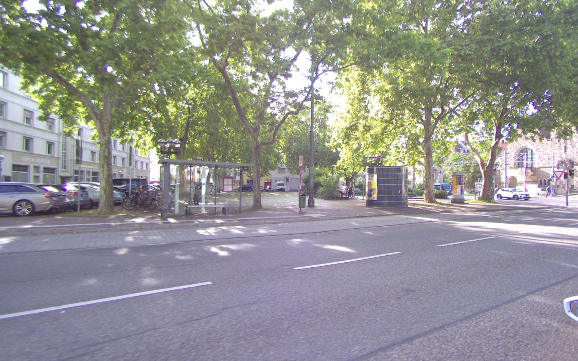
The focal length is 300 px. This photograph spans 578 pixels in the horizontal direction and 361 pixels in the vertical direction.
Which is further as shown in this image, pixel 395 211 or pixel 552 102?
pixel 552 102

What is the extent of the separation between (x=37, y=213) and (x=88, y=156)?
41.5m

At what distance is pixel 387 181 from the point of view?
20119mm

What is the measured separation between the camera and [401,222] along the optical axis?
13237mm

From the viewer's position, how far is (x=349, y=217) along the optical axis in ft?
49.3

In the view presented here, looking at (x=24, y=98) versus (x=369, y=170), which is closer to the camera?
(x=369, y=170)

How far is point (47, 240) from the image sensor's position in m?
7.86

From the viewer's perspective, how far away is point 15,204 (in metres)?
12.5

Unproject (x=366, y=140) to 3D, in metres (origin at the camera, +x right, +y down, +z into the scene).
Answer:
(7.41, -4.00, 29.02)

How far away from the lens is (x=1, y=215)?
40.1 feet

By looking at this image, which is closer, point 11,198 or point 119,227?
point 119,227

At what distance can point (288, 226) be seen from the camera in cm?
1160

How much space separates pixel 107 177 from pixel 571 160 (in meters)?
90.3

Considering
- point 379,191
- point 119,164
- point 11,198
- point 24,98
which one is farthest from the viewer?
point 119,164

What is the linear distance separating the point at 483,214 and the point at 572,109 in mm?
14976

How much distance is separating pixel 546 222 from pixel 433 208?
24.9 feet

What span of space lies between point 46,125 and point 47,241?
39946 millimetres

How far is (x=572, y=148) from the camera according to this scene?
221 ft

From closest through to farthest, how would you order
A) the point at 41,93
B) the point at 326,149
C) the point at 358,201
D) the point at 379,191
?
the point at 379,191, the point at 358,201, the point at 41,93, the point at 326,149

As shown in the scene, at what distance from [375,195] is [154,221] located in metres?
14.2

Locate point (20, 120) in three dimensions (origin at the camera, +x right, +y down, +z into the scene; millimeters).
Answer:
(-30273, -6634, 33079)

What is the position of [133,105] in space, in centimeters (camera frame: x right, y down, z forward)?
(-1276, -604, 2397)

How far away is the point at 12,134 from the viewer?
32112 millimetres
